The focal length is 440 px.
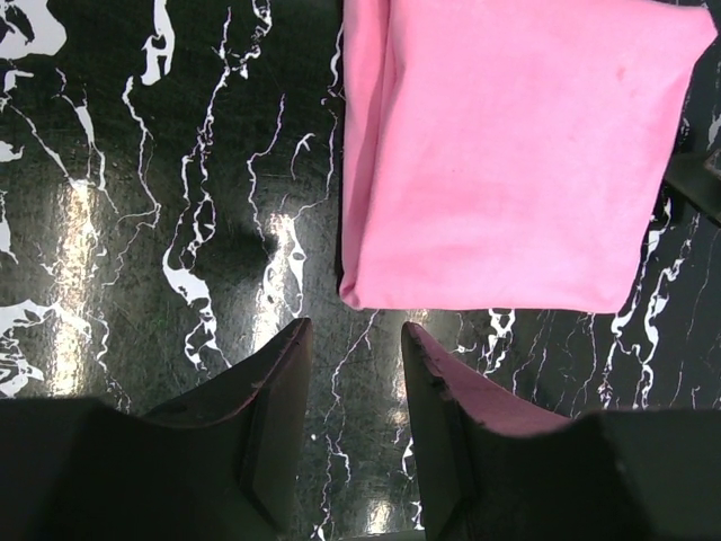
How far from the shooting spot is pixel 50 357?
225mm

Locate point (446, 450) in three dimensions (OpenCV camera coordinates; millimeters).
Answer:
(14, 29, 73)

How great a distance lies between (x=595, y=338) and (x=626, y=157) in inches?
5.97

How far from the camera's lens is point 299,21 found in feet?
0.78

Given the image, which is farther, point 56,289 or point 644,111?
point 644,111

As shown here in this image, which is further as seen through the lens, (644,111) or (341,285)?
(644,111)

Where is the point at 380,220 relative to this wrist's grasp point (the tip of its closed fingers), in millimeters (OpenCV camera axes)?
(12, -49, 91)

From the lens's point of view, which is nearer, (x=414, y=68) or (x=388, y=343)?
(x=414, y=68)

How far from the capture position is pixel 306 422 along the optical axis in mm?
285

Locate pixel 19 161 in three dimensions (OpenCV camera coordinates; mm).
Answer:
(-161, -53, 204)

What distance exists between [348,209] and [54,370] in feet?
0.59

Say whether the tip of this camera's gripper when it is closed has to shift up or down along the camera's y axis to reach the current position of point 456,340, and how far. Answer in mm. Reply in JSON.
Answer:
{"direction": "down", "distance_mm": 28}

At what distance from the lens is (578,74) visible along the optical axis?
26.9cm

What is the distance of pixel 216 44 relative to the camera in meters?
0.22

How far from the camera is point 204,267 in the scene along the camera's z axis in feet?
0.80

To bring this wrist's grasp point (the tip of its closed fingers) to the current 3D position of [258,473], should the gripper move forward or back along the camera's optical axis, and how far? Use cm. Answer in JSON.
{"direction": "back", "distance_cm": 7.4}

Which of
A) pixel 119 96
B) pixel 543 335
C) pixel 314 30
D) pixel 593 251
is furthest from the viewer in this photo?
pixel 543 335

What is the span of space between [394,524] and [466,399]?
297mm

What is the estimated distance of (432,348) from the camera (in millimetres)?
115

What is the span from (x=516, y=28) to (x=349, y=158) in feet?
0.39

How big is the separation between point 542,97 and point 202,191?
0.21 metres

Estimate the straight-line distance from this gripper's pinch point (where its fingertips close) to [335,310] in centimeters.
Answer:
12.9

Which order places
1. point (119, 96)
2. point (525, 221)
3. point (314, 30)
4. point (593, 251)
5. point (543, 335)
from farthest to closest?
point (543, 335), point (593, 251), point (525, 221), point (314, 30), point (119, 96)

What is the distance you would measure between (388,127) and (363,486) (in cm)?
24.2

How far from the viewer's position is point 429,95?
0.763ft

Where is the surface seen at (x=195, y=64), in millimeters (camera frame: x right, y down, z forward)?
(-85, -107, 223)

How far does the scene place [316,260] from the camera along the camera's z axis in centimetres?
26.6
